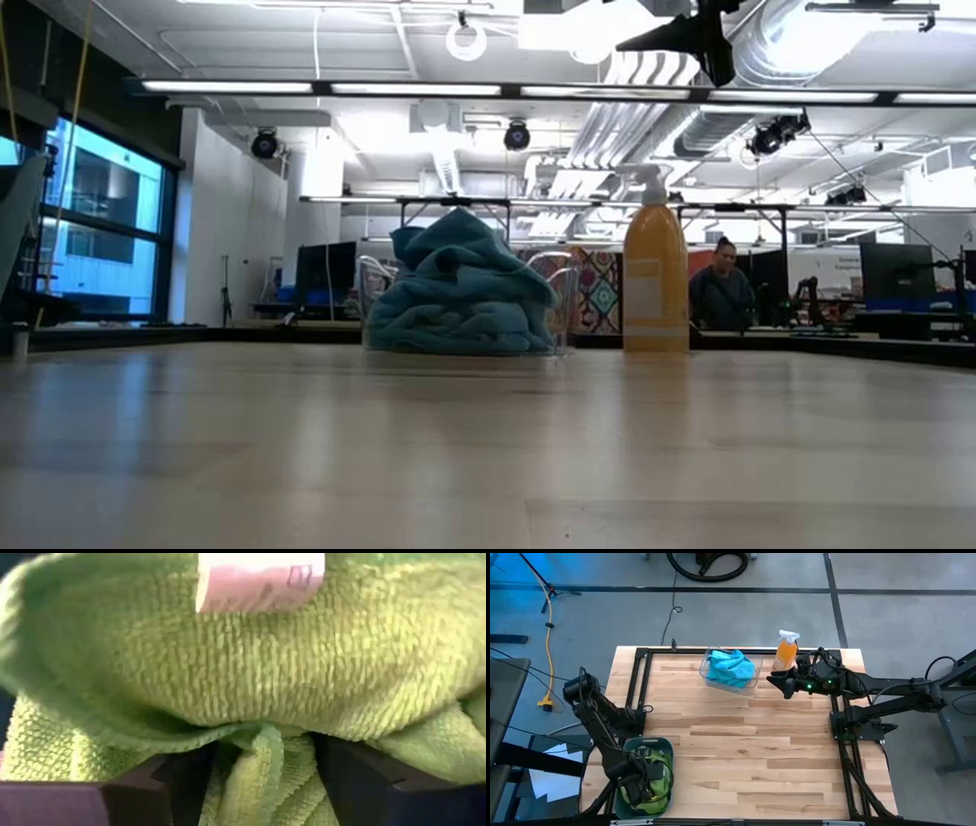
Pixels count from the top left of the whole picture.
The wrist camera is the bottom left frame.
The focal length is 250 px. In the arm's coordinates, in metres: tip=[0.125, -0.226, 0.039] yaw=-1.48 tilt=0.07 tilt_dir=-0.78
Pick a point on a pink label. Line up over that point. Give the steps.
Pink label: at (258, 580)
Spot straight below the gripper: (267, 734)
Offset right in the picture ≈ -0.009 m
Offset up in the picture ≈ 0.059 m
Picture right, in the arm's axes = (cos(yaw), sin(yaw)) = (cos(-1.48), sin(-1.48)) = (0.091, -0.996)
Picture up, in the arm's axes = (-sin(yaw), cos(yaw)) = (0.996, 0.091)
Move = offset right · picture right + offset up · picture up = -0.009 · (0.091, -0.996) + 0.059 · (0.996, 0.091) = (0.058, 0.014) m
New position = tip + move = (0.125, -0.226) + (0.058, 0.014) = (0.183, -0.212) m
Length of the move = √(0.058² + 0.014²) = 0.060 m
Already lined up (within 0.02 m)? 0.060 ≥ 0.02, so no
